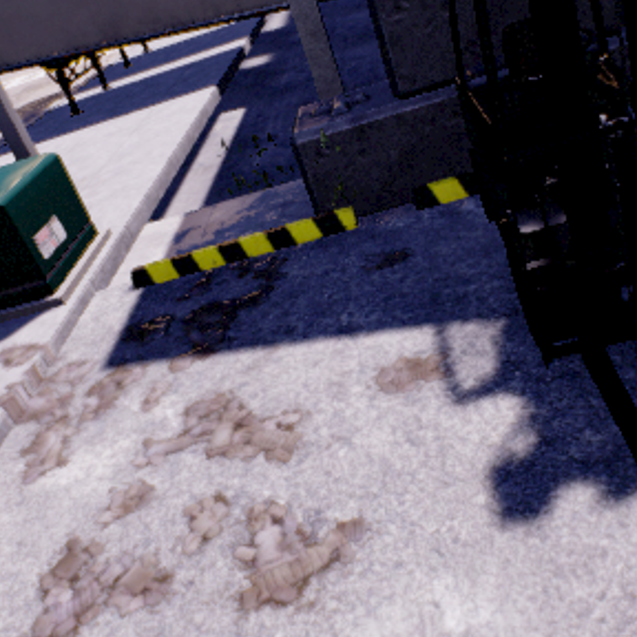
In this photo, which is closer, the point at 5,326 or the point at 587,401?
the point at 587,401

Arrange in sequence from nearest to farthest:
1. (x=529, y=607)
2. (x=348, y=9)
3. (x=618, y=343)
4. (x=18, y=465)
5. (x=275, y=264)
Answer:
(x=529, y=607) < (x=618, y=343) < (x=18, y=465) < (x=275, y=264) < (x=348, y=9)

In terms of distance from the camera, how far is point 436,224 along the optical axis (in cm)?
585

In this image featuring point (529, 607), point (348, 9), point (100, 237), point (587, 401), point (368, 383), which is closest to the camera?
point (529, 607)

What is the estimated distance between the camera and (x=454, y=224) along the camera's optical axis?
5.75 metres

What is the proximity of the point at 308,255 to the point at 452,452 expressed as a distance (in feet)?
9.40

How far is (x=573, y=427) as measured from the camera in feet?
11.6

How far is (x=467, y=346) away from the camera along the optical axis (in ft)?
14.3

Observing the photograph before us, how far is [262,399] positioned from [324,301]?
1091 mm

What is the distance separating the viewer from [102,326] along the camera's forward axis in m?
6.27

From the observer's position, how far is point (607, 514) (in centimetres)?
308

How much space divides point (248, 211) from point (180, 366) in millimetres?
2952

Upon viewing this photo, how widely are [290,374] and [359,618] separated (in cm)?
190

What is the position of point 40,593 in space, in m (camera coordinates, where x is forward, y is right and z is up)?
(3.81, -1.42, -1.40)

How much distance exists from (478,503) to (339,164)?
378 cm

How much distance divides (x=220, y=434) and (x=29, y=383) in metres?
2.04

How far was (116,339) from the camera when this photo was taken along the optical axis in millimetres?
5976

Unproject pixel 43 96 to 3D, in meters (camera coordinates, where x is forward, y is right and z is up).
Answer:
(22.47, -8.83, 7.22)

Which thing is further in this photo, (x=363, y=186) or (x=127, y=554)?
(x=363, y=186)

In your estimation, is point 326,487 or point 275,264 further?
point 275,264

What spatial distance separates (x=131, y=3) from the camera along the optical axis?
14.1m

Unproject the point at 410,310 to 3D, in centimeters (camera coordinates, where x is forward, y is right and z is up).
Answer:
(489, 64, 7)

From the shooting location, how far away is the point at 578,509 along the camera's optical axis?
314 cm
